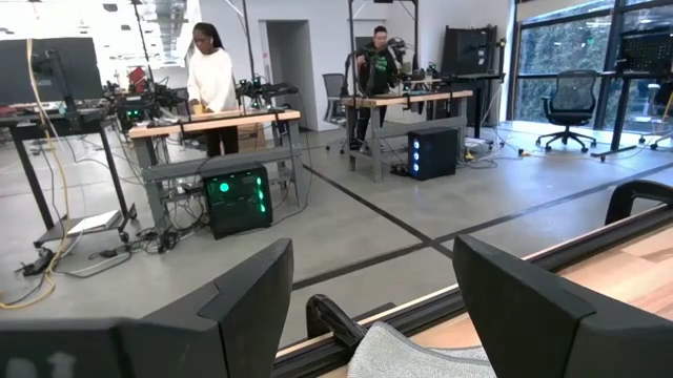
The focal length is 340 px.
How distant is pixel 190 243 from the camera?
2.402 m

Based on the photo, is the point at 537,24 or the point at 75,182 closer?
the point at 75,182

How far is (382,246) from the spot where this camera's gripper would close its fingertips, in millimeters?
2110

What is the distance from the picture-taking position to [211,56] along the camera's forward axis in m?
2.906

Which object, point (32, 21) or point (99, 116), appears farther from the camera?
point (32, 21)

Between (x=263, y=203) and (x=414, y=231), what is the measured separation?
1119 mm

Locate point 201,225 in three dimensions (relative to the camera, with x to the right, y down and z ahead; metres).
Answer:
(-1.066, 0.251, 2.613)

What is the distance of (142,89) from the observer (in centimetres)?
268.6

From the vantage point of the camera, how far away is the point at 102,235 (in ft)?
8.507

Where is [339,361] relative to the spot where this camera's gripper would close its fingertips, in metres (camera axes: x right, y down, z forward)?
(-0.011, 0.136, 0.201)

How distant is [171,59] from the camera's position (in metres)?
3.684

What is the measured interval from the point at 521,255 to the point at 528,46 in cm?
409.7

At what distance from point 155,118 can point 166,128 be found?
41.6 cm

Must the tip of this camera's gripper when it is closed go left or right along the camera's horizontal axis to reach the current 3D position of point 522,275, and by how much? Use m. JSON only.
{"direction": "right", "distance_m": 0.030}

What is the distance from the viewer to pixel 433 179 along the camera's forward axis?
338.7 cm

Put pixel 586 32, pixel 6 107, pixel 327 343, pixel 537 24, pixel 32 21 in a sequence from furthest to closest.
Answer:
pixel 537 24 → pixel 586 32 → pixel 32 21 → pixel 6 107 → pixel 327 343

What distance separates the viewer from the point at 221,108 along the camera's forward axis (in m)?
2.864

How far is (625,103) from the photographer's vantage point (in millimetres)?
3662

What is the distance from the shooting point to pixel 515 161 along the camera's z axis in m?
3.750

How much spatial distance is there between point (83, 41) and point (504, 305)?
2.980 meters

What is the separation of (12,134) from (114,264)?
1010 mm

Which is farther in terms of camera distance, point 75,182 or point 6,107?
point 75,182

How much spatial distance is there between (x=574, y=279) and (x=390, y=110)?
11.433ft

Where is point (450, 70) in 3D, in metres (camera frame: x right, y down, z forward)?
(1.198, -1.321, 3.676)

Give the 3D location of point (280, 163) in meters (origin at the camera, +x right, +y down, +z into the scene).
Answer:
(-0.551, -0.271, 3.150)

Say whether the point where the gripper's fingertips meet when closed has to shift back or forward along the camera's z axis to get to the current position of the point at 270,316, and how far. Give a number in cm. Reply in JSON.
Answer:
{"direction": "back", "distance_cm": 2.6}

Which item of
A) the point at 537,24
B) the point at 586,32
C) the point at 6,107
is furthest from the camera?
the point at 537,24
